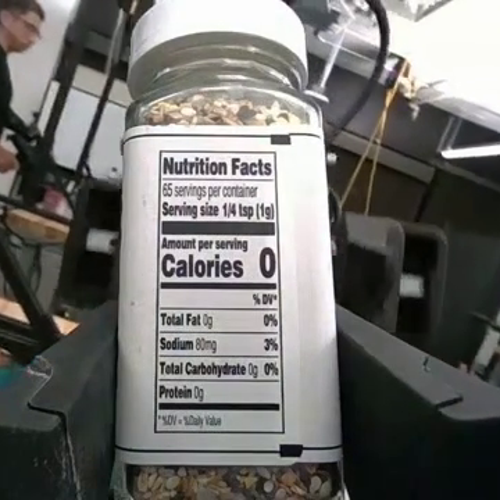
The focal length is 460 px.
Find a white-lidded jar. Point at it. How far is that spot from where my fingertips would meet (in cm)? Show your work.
Where the fingertips would meet: at (228, 325), depth ≈ 10.9 cm
White-lidded jar: at (228, 435), depth ≈ 7.9 cm
Forward = object depth - fingertip depth = 7.9 - 10.9 = -3.0 cm
Right of the fingertips ≈ -0.3 cm
Down from the fingertips ≈ 1.4 cm
Distance = √(forward² + right² + down²) = √((-3.0)² + (-0.3)² + 1.4²) = 3.3 cm
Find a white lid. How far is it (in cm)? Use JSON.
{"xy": [200, 22], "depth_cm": 9.5}
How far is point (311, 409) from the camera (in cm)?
8.0
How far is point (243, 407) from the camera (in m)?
0.080
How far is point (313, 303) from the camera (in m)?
0.084
